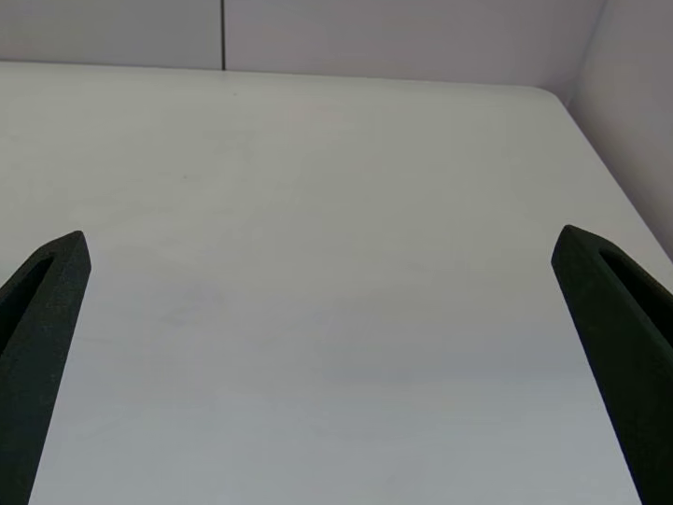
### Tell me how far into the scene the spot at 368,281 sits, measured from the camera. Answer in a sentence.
The spot at 368,281 sits 41.8 cm from the camera.

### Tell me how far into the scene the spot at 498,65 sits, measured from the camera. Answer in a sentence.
The spot at 498,65 sits 66.9 cm from the camera.

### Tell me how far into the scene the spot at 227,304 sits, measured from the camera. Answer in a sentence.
The spot at 227,304 sits 38.5 cm from the camera.

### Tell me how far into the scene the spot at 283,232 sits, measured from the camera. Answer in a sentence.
The spot at 283,232 sits 45.4 cm from the camera.

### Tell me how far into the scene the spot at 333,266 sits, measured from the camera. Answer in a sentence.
The spot at 333,266 sits 42.8 cm from the camera.

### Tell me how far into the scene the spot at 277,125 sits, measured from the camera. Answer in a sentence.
The spot at 277,125 sits 59.4 cm from the camera.

